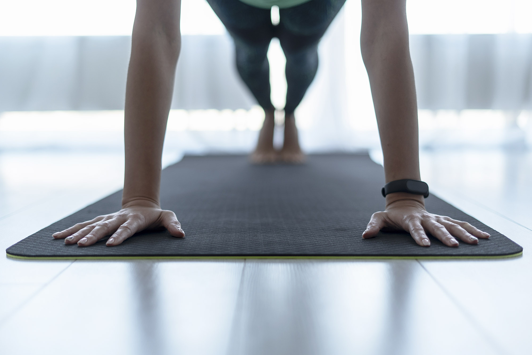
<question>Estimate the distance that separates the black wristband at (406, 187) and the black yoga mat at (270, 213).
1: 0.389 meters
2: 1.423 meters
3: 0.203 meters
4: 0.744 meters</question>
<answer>3</answer>
